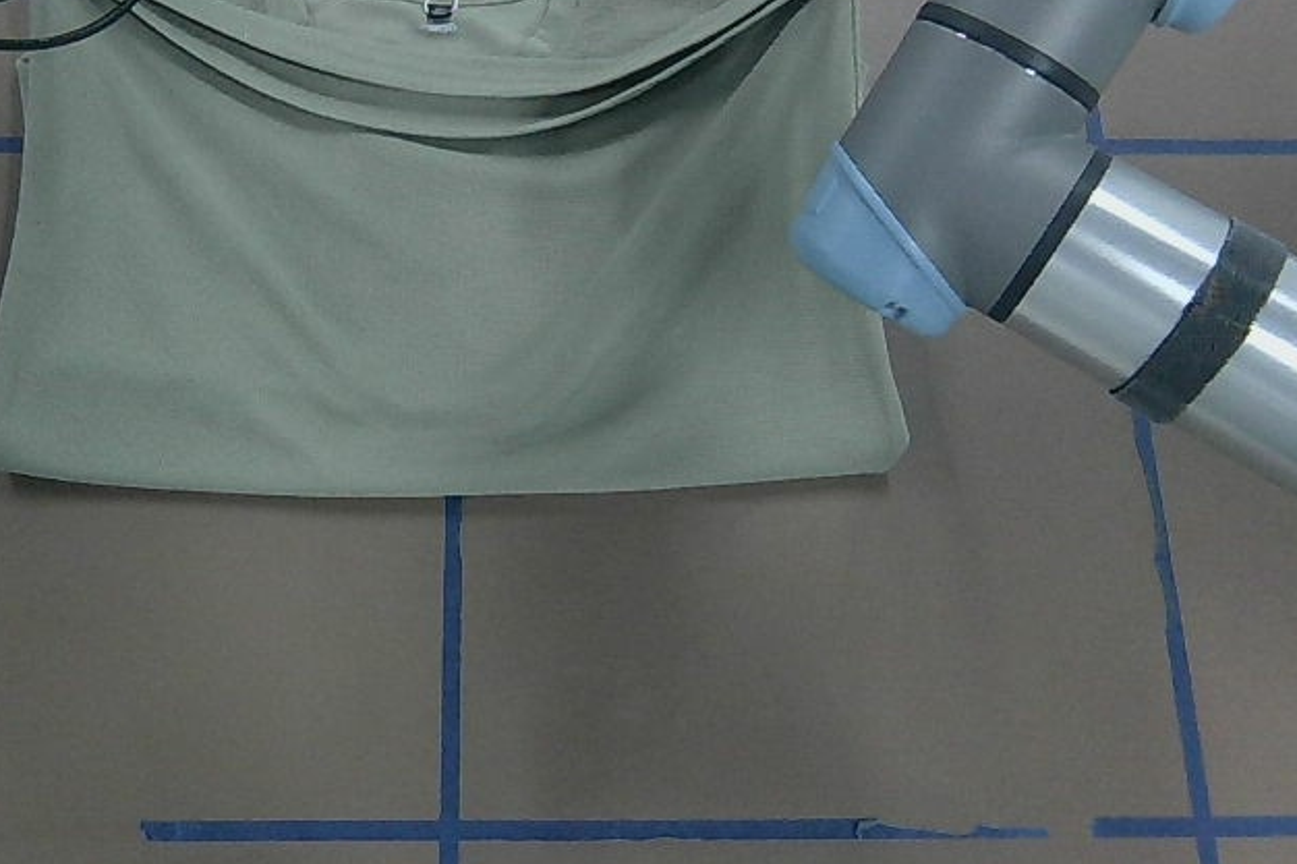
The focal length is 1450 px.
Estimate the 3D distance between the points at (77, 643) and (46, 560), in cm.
5.0
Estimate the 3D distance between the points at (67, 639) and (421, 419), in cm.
22.8
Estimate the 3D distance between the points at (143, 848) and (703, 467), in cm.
36.2
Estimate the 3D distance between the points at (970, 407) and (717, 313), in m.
0.159
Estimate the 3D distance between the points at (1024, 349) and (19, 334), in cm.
58.4
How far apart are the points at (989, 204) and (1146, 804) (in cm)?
41.1
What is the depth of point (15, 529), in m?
0.813
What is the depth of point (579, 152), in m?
0.887
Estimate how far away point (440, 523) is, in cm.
81.6
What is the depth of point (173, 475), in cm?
81.7
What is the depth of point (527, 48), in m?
0.911
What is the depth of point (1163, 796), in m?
0.765
